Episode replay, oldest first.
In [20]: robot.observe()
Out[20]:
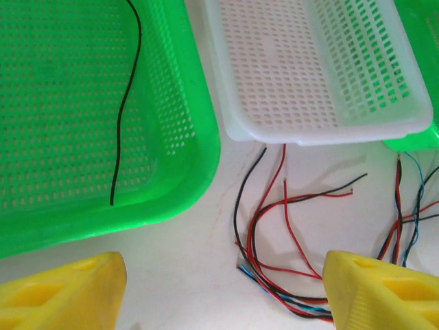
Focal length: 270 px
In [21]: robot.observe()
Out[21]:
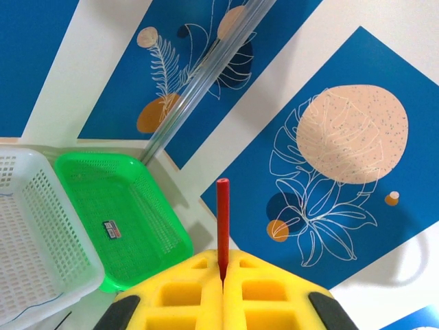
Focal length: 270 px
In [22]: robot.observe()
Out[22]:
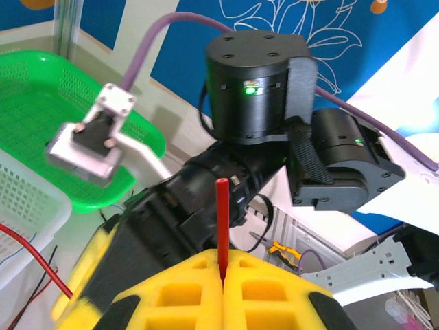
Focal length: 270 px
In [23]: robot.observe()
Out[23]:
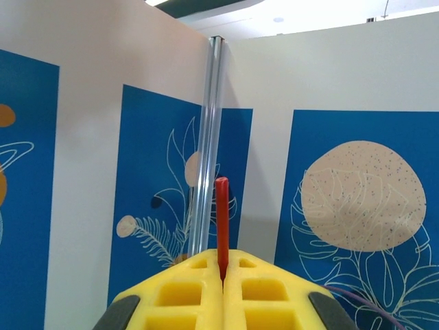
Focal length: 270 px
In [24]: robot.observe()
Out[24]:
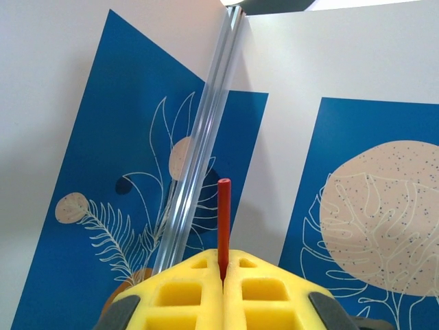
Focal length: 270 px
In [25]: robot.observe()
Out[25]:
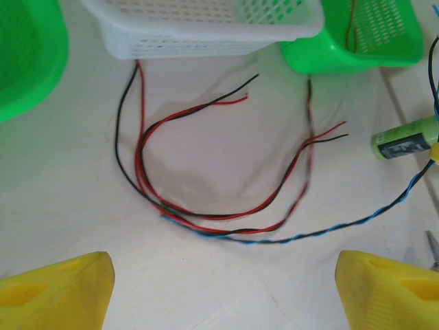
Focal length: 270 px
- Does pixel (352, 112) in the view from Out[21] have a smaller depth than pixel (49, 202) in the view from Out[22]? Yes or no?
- no
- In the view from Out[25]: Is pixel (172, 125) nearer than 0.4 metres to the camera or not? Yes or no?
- yes
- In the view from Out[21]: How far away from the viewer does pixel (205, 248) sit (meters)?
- 0.853 metres
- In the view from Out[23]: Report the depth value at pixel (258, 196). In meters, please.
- 0.703 metres
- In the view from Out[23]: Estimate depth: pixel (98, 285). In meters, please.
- 0.566 metres
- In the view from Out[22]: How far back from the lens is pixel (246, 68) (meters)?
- 0.154 metres
